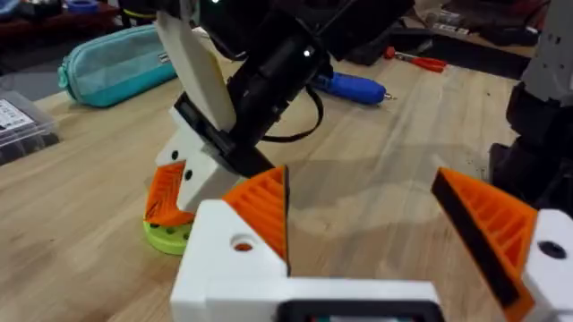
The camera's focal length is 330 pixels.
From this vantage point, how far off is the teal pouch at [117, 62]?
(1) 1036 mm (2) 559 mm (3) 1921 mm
(2) 559 mm
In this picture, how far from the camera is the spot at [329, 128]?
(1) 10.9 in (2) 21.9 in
(2) 21.9 in
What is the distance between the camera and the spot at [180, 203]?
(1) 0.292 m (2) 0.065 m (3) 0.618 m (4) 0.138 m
(1) 0.292 m
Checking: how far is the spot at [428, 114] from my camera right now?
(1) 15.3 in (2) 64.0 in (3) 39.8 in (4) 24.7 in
(4) 24.7 in
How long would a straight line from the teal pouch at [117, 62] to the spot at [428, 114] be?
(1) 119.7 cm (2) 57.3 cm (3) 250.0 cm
(2) 57.3 cm
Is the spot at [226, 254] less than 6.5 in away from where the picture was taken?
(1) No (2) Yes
(2) Yes
